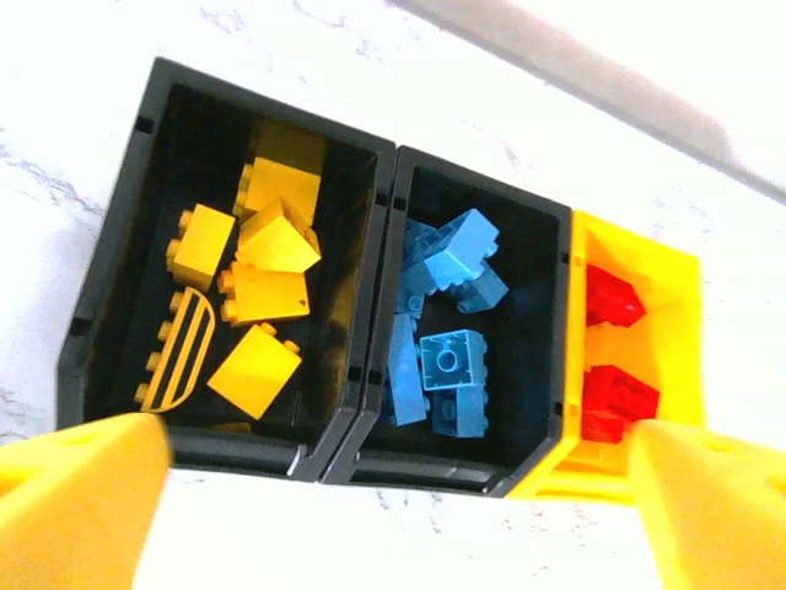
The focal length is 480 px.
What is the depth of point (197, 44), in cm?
30.3
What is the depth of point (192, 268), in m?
0.230
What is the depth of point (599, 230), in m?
0.309
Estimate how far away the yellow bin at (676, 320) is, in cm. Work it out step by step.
Real size ~ 17.7 cm
Edges: (598, 498), (656, 242)
Apparent size = sqrt((656 - 598)**2 + (498 - 242)**2) = 262 px
Distance from the camera = focal length * real size / apparent size = 480 * 17.7 / 262 = 32.4 cm
